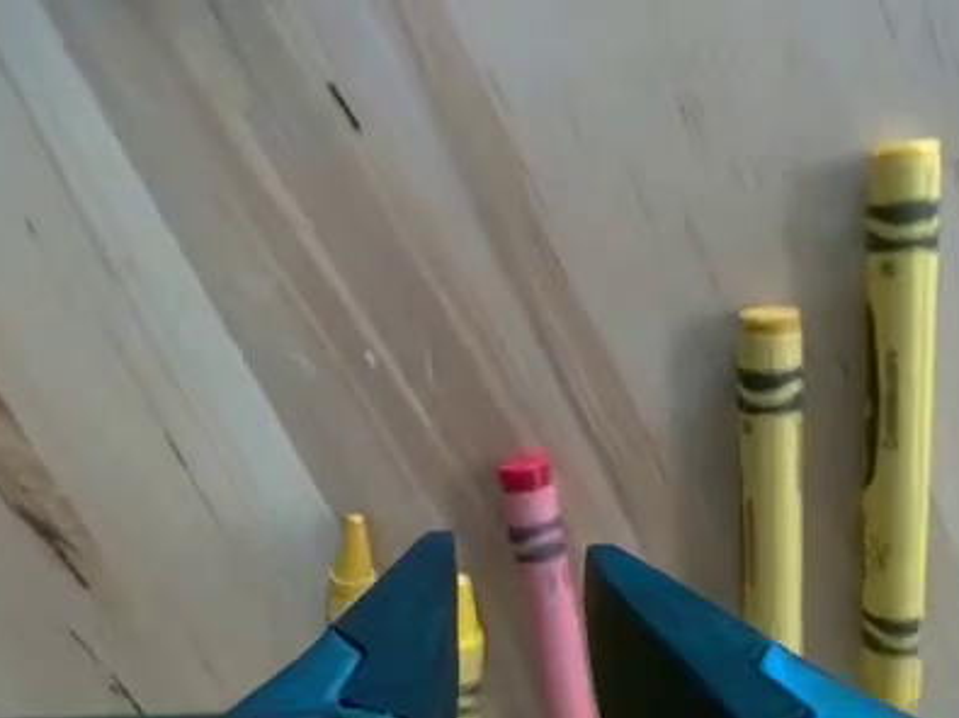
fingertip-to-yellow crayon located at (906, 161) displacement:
right: 49 millimetres, up: 54 millimetres and forward: 16 millimetres
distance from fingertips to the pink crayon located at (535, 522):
19 millimetres
